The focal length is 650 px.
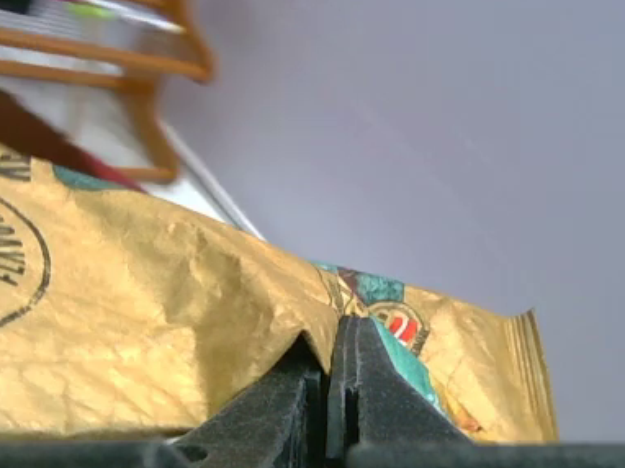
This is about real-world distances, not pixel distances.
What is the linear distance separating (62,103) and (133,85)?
8.9 centimetres

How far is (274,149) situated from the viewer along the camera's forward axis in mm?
846

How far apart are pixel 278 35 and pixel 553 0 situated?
331 mm

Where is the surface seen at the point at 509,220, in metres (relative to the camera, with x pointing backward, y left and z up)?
(-0.694, -0.217, 0.015)

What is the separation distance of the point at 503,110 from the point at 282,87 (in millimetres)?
284

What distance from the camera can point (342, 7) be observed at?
2.414 ft

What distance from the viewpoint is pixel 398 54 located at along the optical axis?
2.347 feet

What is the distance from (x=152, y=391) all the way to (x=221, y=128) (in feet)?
2.516

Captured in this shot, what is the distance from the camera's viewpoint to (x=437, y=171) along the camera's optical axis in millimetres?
727

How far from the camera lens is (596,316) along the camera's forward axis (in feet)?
2.194

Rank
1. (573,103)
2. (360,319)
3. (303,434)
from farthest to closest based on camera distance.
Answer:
(573,103) > (360,319) > (303,434)

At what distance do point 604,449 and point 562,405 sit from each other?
759 millimetres

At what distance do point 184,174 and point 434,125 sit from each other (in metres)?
0.354

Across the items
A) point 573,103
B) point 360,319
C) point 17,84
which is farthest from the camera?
point 17,84

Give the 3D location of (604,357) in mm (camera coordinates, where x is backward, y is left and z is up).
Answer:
(-676, -319, -135)

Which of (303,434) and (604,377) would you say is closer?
(303,434)

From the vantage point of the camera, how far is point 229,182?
900 millimetres

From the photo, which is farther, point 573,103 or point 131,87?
point 131,87

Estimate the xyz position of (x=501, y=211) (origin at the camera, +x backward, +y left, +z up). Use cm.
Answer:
(-69.8, -20.9, 2.4)

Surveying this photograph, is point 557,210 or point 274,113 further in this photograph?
point 274,113

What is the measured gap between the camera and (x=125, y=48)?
2.507 feet

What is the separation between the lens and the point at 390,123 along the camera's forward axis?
0.744 m

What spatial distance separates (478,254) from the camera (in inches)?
28.58
